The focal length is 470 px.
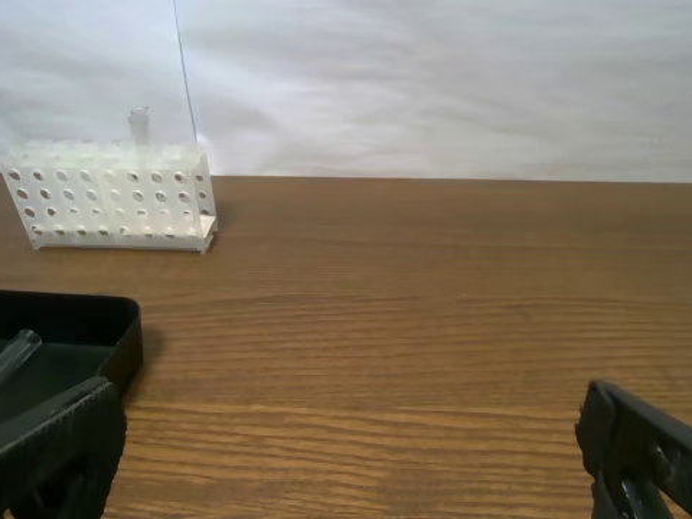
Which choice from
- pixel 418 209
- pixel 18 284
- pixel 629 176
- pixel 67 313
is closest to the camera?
pixel 67 313

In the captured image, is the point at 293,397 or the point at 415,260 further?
the point at 415,260

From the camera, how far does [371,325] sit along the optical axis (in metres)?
0.372

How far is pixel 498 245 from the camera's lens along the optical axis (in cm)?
47.5

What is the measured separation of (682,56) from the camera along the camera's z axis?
53.0 centimetres

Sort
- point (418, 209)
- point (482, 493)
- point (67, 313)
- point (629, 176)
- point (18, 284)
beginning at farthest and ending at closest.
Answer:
1. point (629, 176)
2. point (418, 209)
3. point (18, 284)
4. point (67, 313)
5. point (482, 493)

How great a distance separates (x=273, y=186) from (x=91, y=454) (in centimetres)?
52.7

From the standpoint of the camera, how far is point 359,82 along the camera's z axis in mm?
563

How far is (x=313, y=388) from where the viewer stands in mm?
317

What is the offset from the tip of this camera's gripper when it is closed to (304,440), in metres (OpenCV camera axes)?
(-0.026, 0.079, 0.184)

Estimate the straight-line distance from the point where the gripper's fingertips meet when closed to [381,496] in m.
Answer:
0.183

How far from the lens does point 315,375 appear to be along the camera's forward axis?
32.7 centimetres

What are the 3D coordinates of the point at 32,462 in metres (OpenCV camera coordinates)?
(-0.047, 0.031, 0.071)

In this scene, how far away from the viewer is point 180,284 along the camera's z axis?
1.372 feet

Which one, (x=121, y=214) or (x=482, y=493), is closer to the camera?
(x=482, y=493)

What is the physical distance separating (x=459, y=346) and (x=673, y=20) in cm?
45.7

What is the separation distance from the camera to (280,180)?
61.1 cm

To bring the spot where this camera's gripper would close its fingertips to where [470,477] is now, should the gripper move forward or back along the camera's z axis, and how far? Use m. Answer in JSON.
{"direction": "forward", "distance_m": 0.163}

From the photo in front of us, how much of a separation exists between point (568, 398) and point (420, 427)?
10.4cm

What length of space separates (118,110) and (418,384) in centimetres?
50.4

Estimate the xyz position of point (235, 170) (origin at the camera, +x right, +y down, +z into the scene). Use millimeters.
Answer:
(-145, -117, 625)

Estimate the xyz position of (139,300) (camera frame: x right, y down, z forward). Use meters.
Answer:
(-0.175, 0.035, 0.400)

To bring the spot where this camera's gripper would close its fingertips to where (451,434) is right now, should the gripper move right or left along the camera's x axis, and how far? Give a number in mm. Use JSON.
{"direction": "right", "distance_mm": 63}

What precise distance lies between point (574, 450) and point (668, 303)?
19.8 centimetres

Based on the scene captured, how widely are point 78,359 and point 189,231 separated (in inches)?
6.47

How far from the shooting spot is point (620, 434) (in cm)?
7.8

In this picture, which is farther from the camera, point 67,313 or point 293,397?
point 67,313
